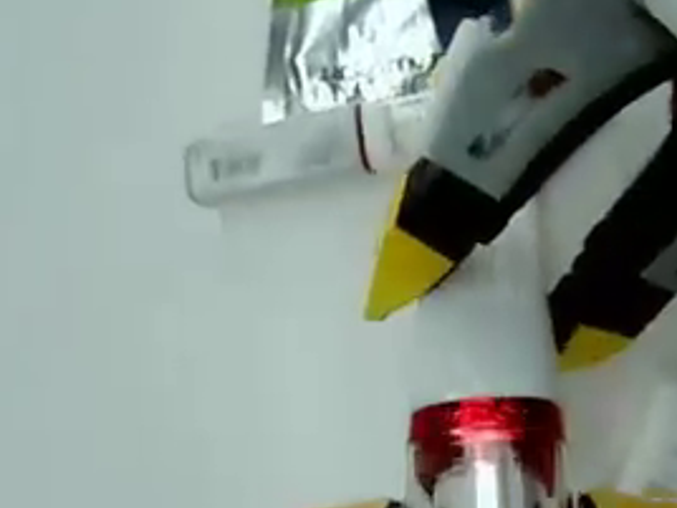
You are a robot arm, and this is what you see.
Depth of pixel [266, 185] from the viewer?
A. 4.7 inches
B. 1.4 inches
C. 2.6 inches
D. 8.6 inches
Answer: D. 8.6 inches
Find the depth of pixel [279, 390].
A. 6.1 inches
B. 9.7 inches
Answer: B. 9.7 inches
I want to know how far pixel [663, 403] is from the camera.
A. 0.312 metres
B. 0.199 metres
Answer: B. 0.199 metres
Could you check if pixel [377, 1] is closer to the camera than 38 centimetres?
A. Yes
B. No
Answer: A. Yes
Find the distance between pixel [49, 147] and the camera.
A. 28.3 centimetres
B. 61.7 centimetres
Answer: A. 28.3 centimetres
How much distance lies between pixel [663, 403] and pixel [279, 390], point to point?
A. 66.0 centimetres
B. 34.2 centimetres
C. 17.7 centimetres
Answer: C. 17.7 centimetres
